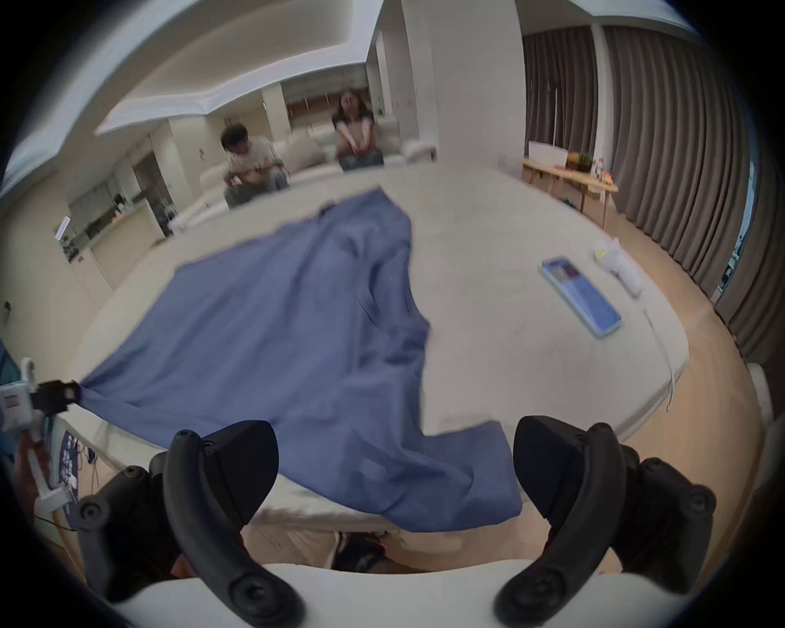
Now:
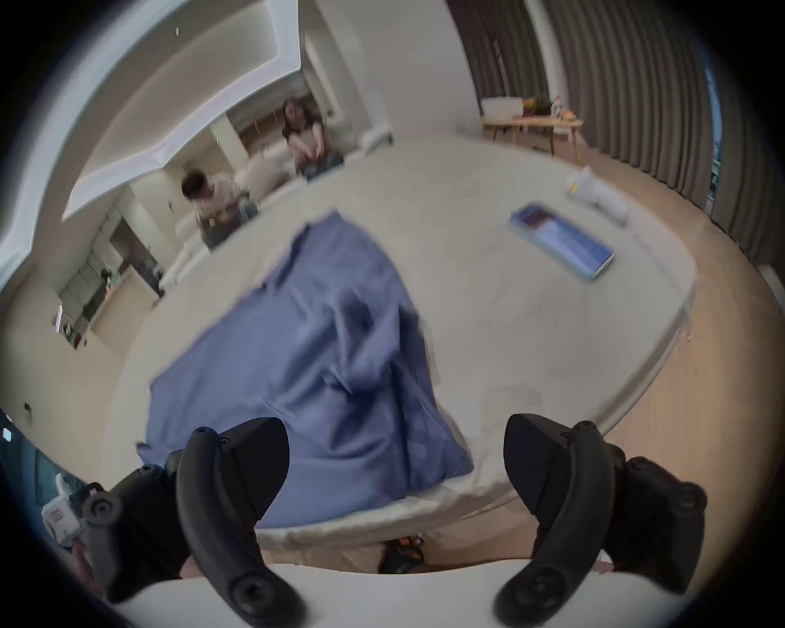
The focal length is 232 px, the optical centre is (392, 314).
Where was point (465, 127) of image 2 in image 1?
[505, 163]
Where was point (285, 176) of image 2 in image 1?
[322, 158]
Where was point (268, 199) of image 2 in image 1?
[300, 175]
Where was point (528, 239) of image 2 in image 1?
[555, 288]
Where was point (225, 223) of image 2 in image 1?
[252, 184]
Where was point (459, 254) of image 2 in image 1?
[488, 284]
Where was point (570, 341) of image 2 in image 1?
[571, 386]
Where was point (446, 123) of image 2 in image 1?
[489, 155]
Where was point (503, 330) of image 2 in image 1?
[517, 362]
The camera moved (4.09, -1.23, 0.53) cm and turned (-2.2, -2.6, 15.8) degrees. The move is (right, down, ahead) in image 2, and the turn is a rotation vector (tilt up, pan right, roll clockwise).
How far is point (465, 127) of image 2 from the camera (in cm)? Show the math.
Match in image 1: (505, 163)
Lens distortion: too large to triangulate
Estimated depth ~ 149.1 cm
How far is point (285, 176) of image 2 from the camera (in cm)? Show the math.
Match in image 1: (322, 158)
Lens distortion: too large to triangulate
Estimated depth ~ 184.9 cm
